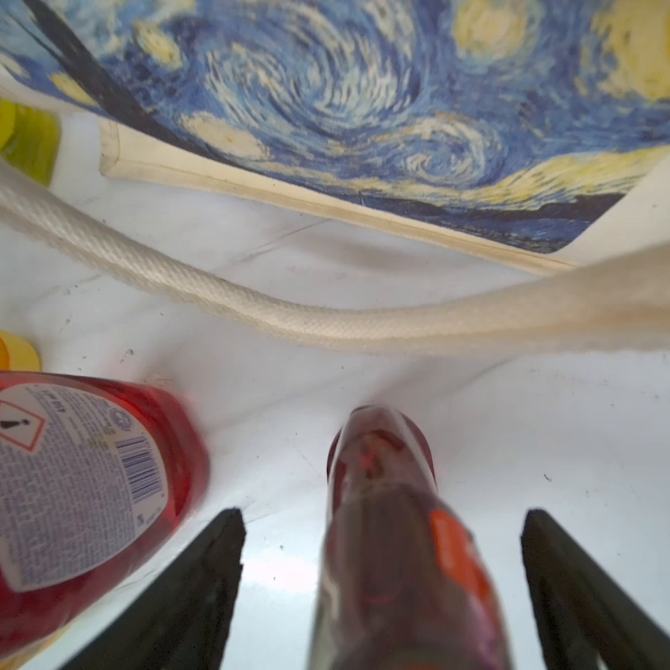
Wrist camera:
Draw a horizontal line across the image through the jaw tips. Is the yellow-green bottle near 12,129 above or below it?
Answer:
The yellow-green bottle near 12,129 appears above the jaw tips in the image.
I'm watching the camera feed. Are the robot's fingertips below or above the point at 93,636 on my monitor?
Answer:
In the photo, the robot's fingertips are above the point at 93,636.
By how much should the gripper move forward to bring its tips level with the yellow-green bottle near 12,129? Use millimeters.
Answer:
That'd be 197 mm.
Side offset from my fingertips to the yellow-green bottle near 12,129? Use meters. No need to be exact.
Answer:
0.24 m to the left, more or less.
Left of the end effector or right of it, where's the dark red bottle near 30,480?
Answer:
The dark red bottle near 30,480? left.
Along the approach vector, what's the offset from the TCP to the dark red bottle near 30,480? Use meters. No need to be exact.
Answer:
Estimated 0.03 m.
